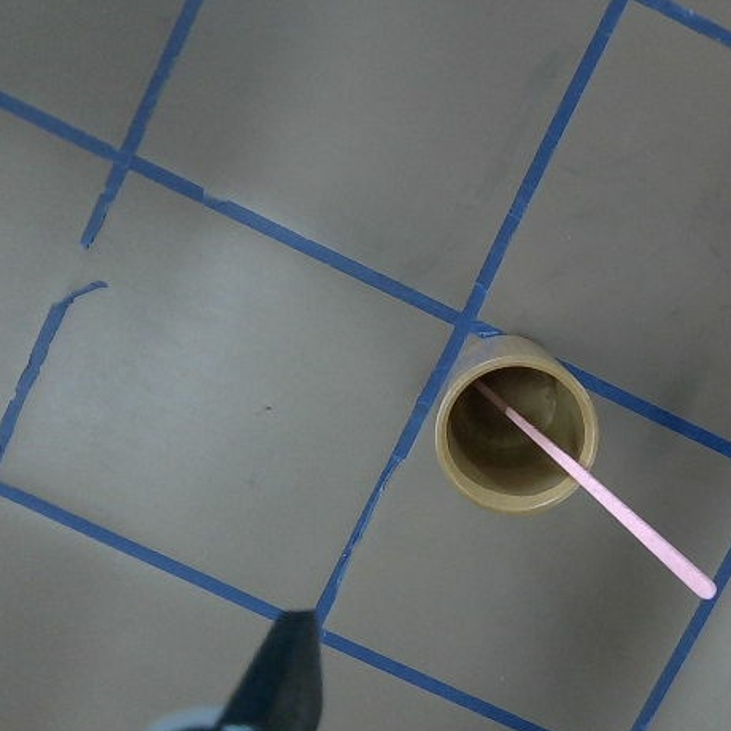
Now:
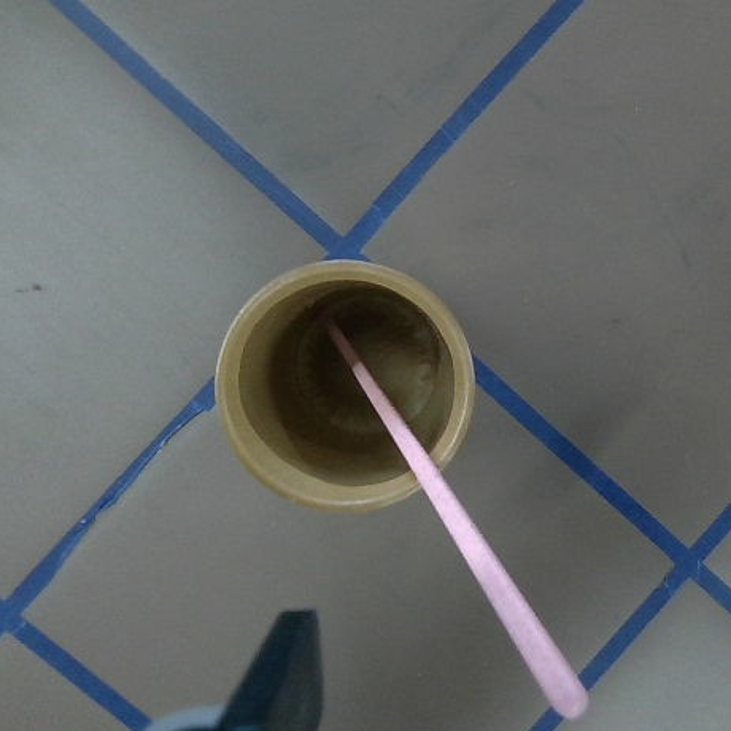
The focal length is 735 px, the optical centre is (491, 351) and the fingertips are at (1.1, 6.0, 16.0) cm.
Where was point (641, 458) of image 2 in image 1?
[720, 407]
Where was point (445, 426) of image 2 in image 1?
[583, 440]
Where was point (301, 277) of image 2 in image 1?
[468, 378]
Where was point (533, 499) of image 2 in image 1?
[648, 460]
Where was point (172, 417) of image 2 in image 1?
[382, 469]
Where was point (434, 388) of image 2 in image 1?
[557, 402]
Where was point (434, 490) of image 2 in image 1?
[590, 486]
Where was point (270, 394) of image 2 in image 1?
[458, 444]
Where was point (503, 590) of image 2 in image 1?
[648, 534]
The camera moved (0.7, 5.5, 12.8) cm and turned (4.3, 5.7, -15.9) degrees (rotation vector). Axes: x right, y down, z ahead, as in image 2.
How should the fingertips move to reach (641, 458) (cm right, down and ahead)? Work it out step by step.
Same point in image 1: (720, 407)
Lens distortion: small
With the camera's turn undone = (720, 407) rotated by (-4.3, -5.7, 15.9) degrees = (614, 510)
Shift in y = 510 - 458 = 52 px
Pixels from centre = 510 - 351 = 159 px
Depth = (focal length * move down - pixels from centre * move ahead) / shift = (735 * 5.5 - 159 * 12.8) / 52 = (4042.5 - 2035.2) / 52 = 2007.3 / 52 = 38.6 cm
Right of the camera = (x - centre x) * depth / focal length = (641 - 491) * 38.6 / 735 = 7.9 cm
Down from the camera = (y - centre y) * depth / focal length = (458 - 351) * 38.6 / 735 = 5.6 cm
From the fingertips = (right, down, depth) - fingertips = (7.9, 5.6, 38.6) - (1.1, 6.0, 16.0) = (6.8, -0.4, 22.6) cm
Between the fingers? no
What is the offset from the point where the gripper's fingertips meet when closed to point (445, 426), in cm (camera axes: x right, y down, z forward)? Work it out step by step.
Same point in image 1: (583, 440)
Lens distortion: small
With the camera's turn undone = (583, 440) rotated by (-4.3, -5.7, 15.9) degrees = (475, 507)
Shift in y = 507 - 426 = 81 px
Pixels from centre = 507 - 351 = 156 px
Depth = (focal length * move down - pixels from centre * move ahead) / shift = (735 * 5.5 - 156 * 12.8) / 81 = (4042.5 - 1996.8) / 81 = 2045.7 / 81 = 25.3 cm
Right of the camera = (x - centre x) * depth / focal length = (445 - 491) * 25.3 / 735 = -1.6 cm
Down from the camera = (y - centre y) * depth / focal length = (426 - 351) * 25.3 / 735 = 2.6 cm
From the fingertips = (right, down, depth) - fingertips = (-1.6, 2.6, 25.3) - (1.1, 6.0, 16.0) = (-2.7, -3.4, 9.3) cm
Between the fingers? no
